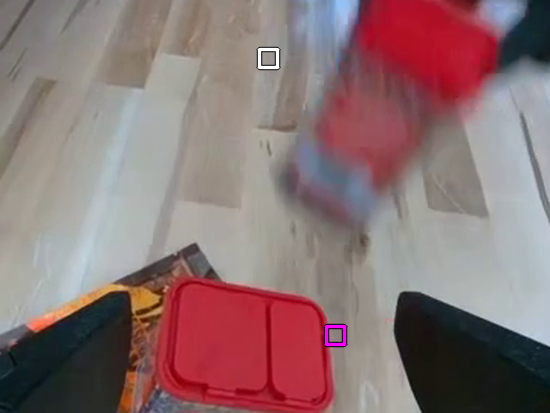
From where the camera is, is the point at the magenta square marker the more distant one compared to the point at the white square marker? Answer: no
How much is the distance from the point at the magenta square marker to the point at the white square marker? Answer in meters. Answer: roughly 0.267 m
